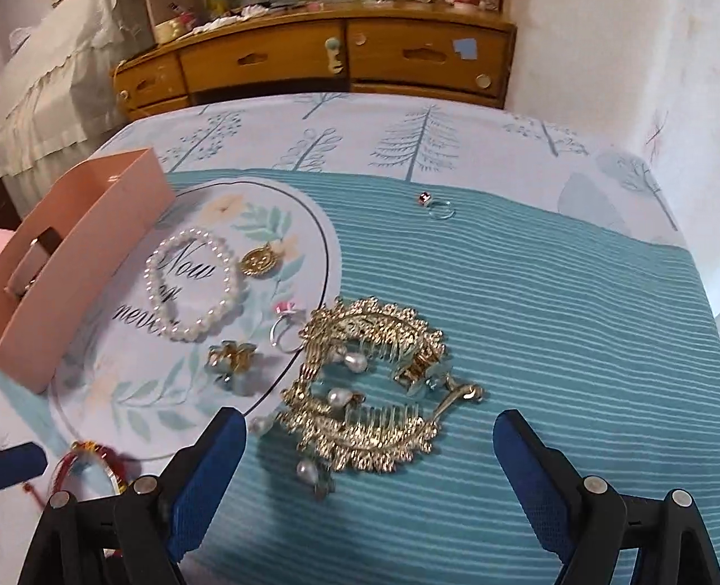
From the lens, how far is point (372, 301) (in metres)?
0.15

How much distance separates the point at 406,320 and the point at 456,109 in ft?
0.85

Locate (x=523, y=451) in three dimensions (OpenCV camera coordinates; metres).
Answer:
(0.047, 0.045, 0.083)

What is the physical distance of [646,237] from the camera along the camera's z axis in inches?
7.06

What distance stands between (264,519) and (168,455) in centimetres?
5.1

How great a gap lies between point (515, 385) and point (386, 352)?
0.06 meters

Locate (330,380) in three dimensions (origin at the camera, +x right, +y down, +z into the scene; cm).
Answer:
(-1.2, 3.5, 13.5)

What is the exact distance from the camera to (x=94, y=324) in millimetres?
164

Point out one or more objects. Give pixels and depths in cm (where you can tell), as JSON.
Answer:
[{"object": "small ring", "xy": [436, 207]}, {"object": "wooden dresser", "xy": [355, 58], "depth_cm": 64.5}]

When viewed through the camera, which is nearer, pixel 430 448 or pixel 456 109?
pixel 430 448

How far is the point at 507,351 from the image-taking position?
0.14 meters

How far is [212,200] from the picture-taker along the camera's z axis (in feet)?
0.73

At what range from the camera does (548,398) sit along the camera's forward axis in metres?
0.12

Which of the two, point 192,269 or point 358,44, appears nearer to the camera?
point 192,269

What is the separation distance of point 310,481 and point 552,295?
142 millimetres

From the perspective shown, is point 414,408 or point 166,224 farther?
point 166,224

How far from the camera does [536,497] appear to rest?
7.0cm

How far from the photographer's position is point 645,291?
0.15 meters
